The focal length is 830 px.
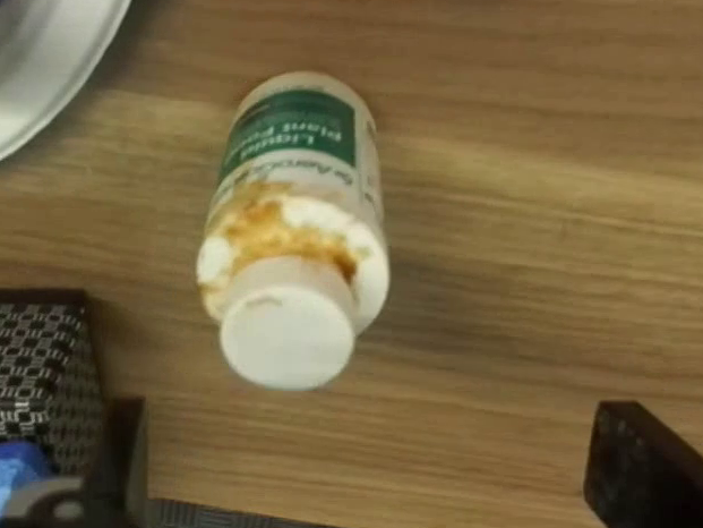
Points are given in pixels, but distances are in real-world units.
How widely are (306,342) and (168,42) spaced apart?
10.8 centimetres

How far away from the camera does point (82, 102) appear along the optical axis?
23.5 cm

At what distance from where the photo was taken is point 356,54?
0.760 ft

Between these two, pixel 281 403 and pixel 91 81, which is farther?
pixel 281 403

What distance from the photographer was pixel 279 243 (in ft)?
0.560

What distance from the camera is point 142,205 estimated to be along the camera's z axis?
0.254 metres

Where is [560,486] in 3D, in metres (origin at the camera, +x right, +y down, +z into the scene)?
(0.077, 0.083, 0.322)

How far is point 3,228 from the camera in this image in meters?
0.257

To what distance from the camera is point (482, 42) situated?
0.231 m

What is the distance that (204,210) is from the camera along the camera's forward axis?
0.837 feet

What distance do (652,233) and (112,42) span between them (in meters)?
0.167

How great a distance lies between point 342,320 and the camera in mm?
162

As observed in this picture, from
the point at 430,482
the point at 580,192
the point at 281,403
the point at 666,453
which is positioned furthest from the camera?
the point at 430,482

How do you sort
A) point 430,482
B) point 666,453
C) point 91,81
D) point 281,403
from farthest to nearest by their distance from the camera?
point 430,482 > point 281,403 > point 91,81 > point 666,453

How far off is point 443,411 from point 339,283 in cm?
14.8

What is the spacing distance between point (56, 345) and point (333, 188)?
0.368 feet

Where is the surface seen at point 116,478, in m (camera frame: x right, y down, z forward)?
(-0.035, 0.032, 0.120)

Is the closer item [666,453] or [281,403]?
[666,453]

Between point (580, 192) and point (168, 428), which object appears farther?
point (168, 428)

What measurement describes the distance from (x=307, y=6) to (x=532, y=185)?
84mm

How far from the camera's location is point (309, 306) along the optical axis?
160mm

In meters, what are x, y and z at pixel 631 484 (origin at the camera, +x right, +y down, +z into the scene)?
(0.048, 0.038, 0.151)

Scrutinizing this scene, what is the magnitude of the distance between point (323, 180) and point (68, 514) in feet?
0.311
